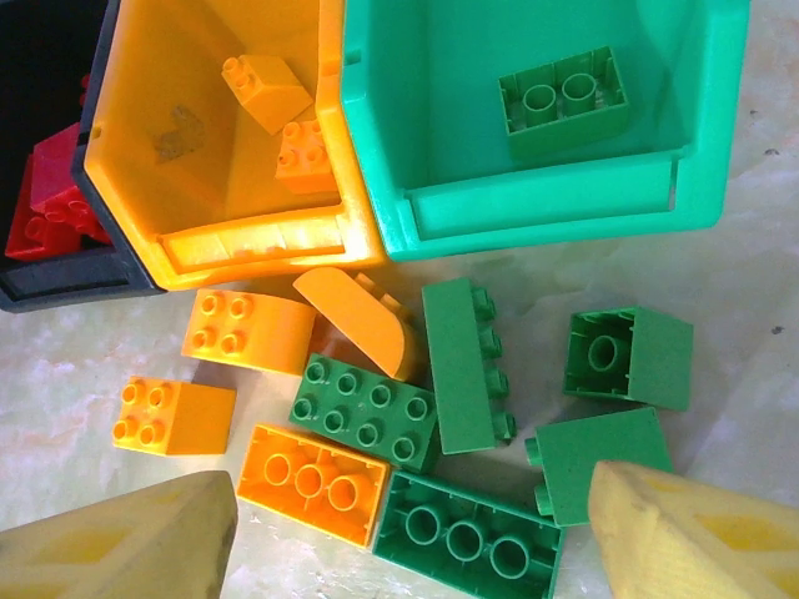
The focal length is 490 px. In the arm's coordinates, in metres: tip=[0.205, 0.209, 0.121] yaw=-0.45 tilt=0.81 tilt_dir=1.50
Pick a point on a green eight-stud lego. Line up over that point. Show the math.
Green eight-stud lego: pixel (366, 404)
Spot straight below the gripper: (513, 470)
Error right in the image ≈ -0.053 m
Error up in the image ≈ 0.027 m
Image right, in the arm's axes = (cos(yaw), sin(yaw)) = (cos(-0.45), sin(-0.45)) = (0.900, -0.435)
Image up, in the arm's axes = (-sin(yaw), cos(yaw)) = (0.435, 0.900)
Move = error right × image right + error up × image up = -0.053 × (0.900, -0.435) + 0.027 × (0.435, 0.900) = (-0.036, 0.047) m
Goal = tip + move = (0.205, 0.209) + (-0.036, 0.047) = (0.169, 0.256) m
Distance to move = √((-0.036)² + 0.047²) = 0.059 m
Lined up before the move (within 0.02 m)? 0.059 ≥ 0.02, so no
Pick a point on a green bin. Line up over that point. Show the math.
Green bin: pixel (437, 111)
Spot straight below the gripper: (513, 470)
Error right in the image ≈ -0.021 m
Error up in the image ≈ 0.170 m
Image right, in the arm's axes = (cos(yaw), sin(yaw)) = (cos(-0.45), sin(-0.45)) = (0.900, -0.435)
Image up, in the arm's axes = (-sin(yaw), cos(yaw)) = (0.435, 0.900)
Move = error right × image right + error up × image up = -0.021 × (0.900, -0.435) + 0.170 × (0.435, 0.900) = (0.055, 0.162) m
Goal = tip + move = (0.205, 0.209) + (0.055, 0.162) = (0.260, 0.371) m
Distance to move = √(0.055² + 0.162²) = 0.171 m
Lined up before the move (within 0.02 m)? 0.171 ≥ 0.02, so no
